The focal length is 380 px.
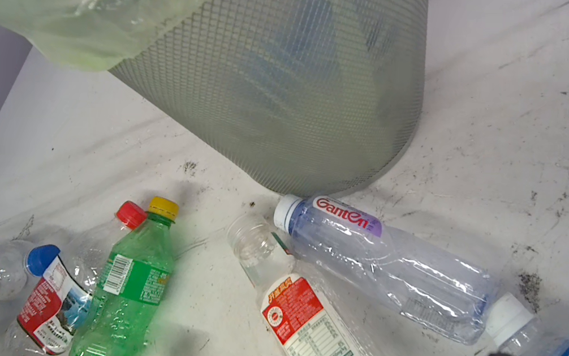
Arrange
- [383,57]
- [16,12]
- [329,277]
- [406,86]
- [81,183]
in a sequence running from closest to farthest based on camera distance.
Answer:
[16,12] < [383,57] < [406,86] < [329,277] < [81,183]

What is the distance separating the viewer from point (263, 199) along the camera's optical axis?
1.333 feet

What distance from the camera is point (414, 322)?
315mm

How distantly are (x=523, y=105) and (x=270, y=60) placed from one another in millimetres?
280

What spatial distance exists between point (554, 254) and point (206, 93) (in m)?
0.288

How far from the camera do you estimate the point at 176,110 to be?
225 mm

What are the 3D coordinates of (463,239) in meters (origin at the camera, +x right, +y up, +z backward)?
(0.153, -0.048, -0.322)

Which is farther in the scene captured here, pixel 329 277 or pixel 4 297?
pixel 4 297

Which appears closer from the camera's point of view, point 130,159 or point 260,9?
point 260,9

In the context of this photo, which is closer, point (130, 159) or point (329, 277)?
point (329, 277)

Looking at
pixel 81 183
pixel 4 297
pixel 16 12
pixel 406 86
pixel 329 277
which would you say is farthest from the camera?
pixel 81 183

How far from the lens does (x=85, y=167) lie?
20.52 inches

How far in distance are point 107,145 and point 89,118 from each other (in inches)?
2.61

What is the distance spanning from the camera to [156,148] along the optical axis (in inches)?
19.16

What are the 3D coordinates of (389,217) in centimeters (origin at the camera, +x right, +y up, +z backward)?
(9.8, -3.3, -35.1)

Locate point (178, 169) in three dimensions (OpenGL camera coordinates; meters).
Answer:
(-0.126, 0.011, -0.461)

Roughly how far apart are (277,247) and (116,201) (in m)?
0.248

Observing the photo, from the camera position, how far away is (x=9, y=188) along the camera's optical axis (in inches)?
22.13

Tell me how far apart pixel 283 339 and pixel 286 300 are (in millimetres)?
25

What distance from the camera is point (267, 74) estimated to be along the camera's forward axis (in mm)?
187

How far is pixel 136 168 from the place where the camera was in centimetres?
48.6

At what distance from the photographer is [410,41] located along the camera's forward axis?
0.794 feet

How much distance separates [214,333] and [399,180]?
0.222m
